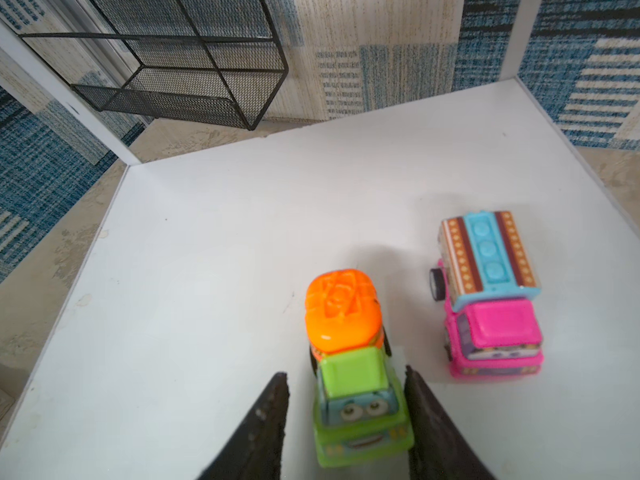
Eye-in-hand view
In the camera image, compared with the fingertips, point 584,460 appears lower.
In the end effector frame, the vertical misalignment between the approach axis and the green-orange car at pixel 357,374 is 2.0 cm up.
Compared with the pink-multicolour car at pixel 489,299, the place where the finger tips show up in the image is lower.
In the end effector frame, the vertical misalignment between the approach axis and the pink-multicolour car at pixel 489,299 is 3.2 cm up.
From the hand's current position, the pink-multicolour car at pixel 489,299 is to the right.
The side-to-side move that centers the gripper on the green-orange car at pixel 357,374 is 0.4 cm to the right.
